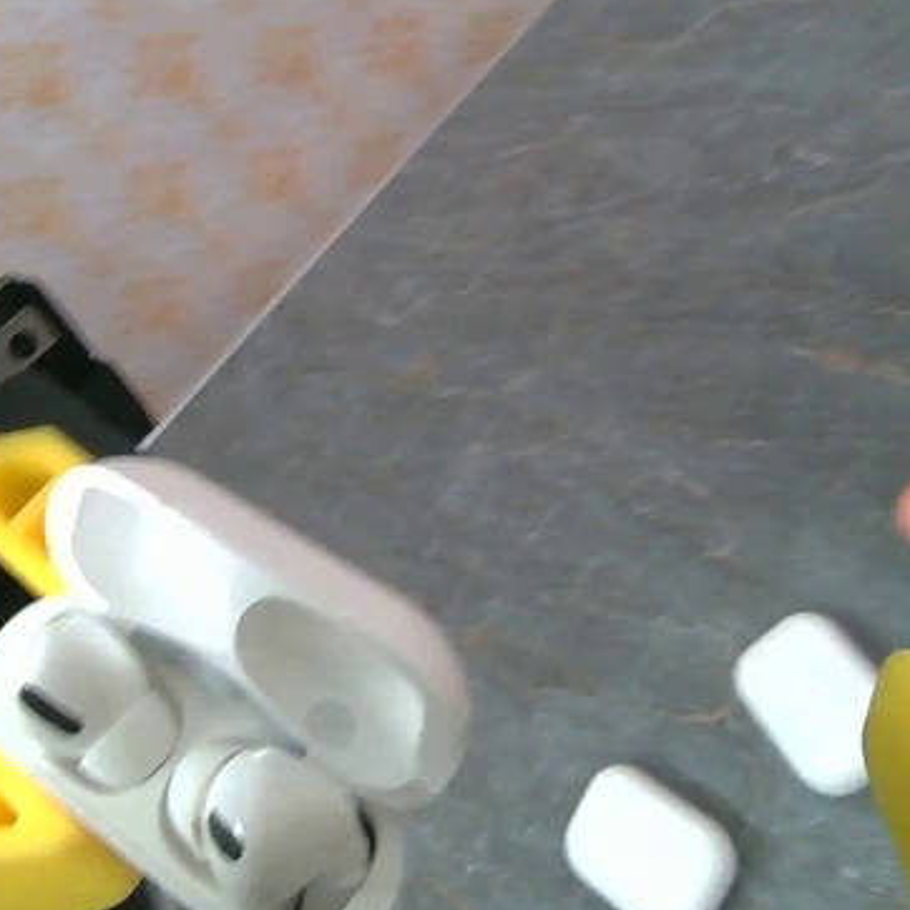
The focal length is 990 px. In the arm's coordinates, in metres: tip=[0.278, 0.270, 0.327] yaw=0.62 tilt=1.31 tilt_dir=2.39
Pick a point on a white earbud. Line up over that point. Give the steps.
White earbud: at (280, 835)
Where the gripper would land: (451, 739)
Offset right in the image: about -0.019 m
Offset up in the image: about -0.006 m
Image right, in the arm's axes = (cos(yaw), sin(yaw)) = (cos(0.62), sin(0.62)) = (0.814, 0.581)
Image up, in the arm's axes = (-sin(yaw), cos(yaw)) = (-0.581, 0.814)
Move = offset right * image right + offset up * image up = -0.019 * (0.814, 0.581) + (-0.006) * (-0.581, 0.814) = (-0.012, -0.016) m
Target = tip + move = (0.278, 0.270) + (-0.012, -0.016) = (0.266, 0.254) m
Distance to move = sqrt((-0.012)^2 + (-0.016)^2) = 0.02000 m
Lined up before the move (within 0.02 m)? 0.02000 >= 0.02, so no
